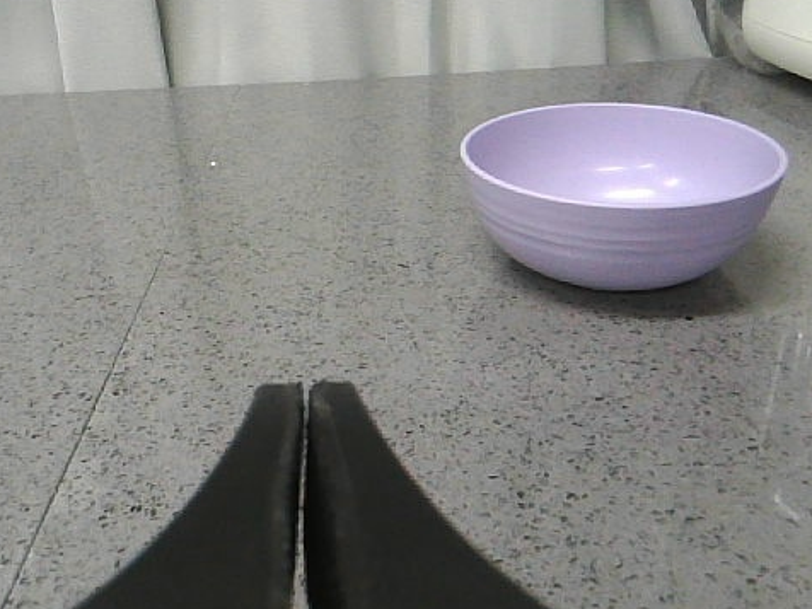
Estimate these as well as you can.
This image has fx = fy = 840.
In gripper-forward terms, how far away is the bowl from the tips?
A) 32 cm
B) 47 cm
A
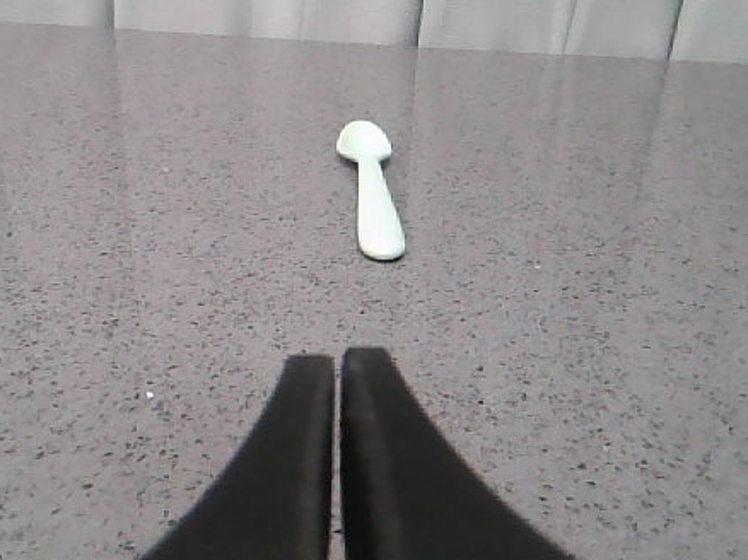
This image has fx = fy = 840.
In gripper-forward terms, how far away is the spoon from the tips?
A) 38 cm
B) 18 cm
A
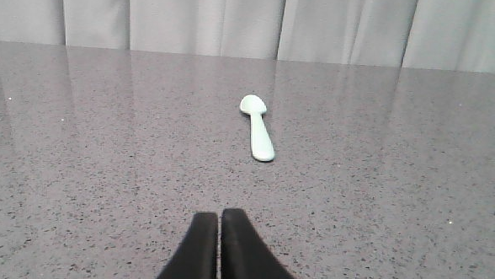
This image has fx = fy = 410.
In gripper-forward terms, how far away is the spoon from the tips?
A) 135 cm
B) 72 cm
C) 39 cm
C
